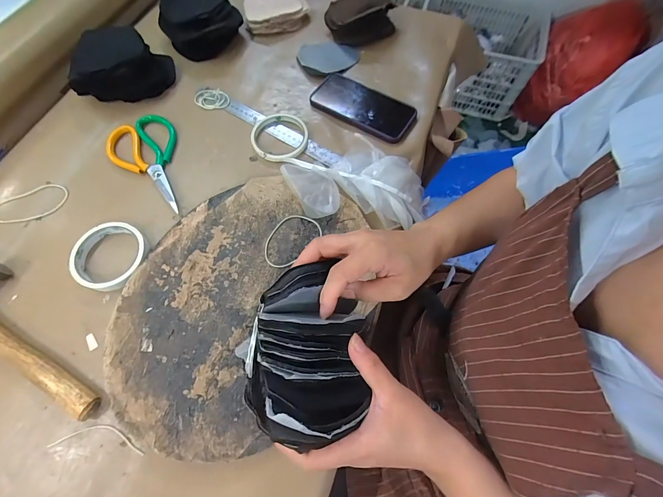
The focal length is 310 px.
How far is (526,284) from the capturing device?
253 mm

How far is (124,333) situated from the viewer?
359mm

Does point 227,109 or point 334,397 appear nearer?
point 334,397

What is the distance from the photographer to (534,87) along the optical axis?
114.8 cm

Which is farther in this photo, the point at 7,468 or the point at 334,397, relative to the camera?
the point at 7,468

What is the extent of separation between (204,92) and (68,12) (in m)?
0.247

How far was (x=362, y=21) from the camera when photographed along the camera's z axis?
542mm

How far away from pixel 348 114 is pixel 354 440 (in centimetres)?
45.0

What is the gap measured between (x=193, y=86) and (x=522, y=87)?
120.3 centimetres

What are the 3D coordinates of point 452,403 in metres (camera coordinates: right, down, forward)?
(0.137, 0.176, 0.353)

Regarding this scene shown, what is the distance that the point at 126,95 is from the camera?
0.489 metres

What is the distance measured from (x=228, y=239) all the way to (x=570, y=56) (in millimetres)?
1254

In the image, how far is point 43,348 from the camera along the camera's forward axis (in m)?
0.359

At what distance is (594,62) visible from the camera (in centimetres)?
105.1

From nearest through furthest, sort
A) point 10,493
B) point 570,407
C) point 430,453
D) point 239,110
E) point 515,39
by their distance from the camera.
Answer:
point 570,407 < point 430,453 < point 10,493 < point 239,110 < point 515,39

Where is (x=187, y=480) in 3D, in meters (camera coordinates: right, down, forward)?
(-0.145, 0.234, 0.313)

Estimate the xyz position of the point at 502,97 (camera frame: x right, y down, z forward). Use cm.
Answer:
(67.4, -59.8, 122.8)

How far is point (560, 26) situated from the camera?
3.564 ft

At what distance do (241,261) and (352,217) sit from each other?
15.6cm

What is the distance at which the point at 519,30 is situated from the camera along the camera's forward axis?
1.227 metres

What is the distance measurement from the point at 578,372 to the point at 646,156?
133mm

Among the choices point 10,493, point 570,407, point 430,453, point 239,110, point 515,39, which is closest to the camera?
point 570,407
